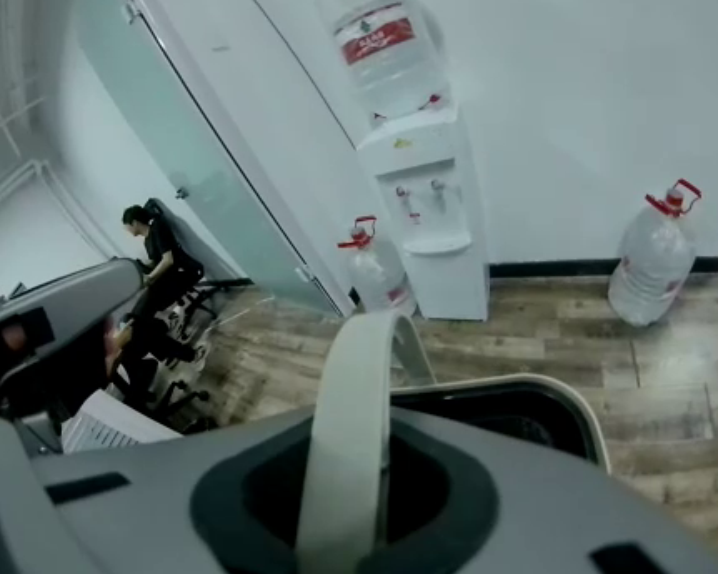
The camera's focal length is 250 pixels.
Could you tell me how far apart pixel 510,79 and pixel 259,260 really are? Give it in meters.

About 1.467 m.

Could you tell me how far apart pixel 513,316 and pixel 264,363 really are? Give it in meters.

About 1.368 m.

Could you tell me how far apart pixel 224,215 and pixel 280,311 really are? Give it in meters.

About 0.775 m.

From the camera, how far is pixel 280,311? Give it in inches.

About 68.8 in.

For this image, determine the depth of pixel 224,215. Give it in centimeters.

About 125.2 cm.

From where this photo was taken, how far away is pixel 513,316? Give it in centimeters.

About 98.0 cm.

